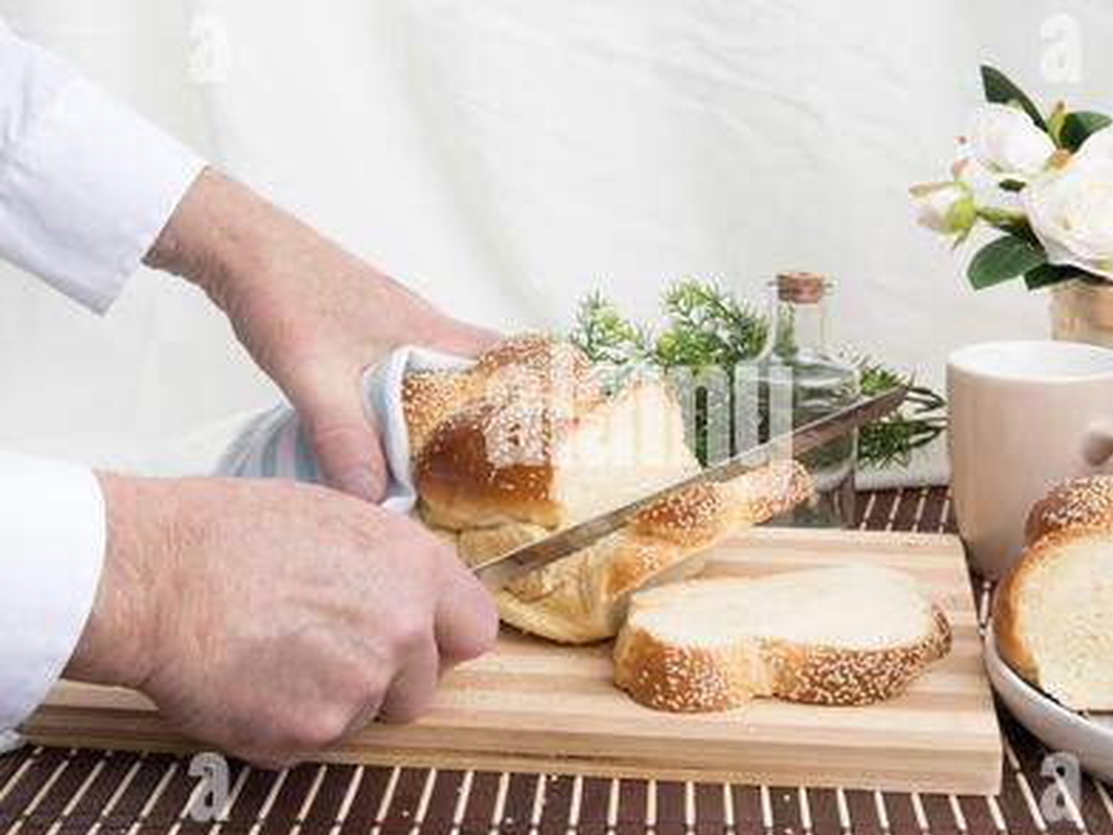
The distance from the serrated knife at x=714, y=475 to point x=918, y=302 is 0.48 m.
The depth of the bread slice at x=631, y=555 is 1.18 m.
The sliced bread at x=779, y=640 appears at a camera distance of 1.12 m.
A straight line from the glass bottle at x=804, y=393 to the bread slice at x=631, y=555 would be 0.17 m long.
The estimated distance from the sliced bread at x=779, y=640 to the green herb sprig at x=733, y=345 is 0.29 m.
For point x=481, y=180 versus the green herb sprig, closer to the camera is the green herb sprig.
